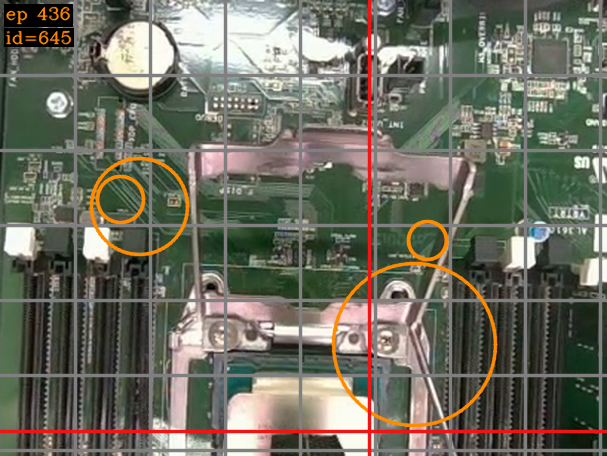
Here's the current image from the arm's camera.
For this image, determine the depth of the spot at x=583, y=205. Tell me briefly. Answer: Around 18.4 cm.
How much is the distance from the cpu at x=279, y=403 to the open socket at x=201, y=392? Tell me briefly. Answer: About 2.4 cm.
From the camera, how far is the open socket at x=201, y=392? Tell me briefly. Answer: It's roughly 17.1 cm from the lens.
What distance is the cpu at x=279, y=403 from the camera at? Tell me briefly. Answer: Somewhere near 16.7 cm.
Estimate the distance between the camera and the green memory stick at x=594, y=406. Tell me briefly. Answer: I'd say 16.0 cm.
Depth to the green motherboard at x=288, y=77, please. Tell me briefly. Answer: 17.7 cm or so.
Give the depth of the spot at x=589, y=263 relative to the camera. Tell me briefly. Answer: Around 16.2 cm.
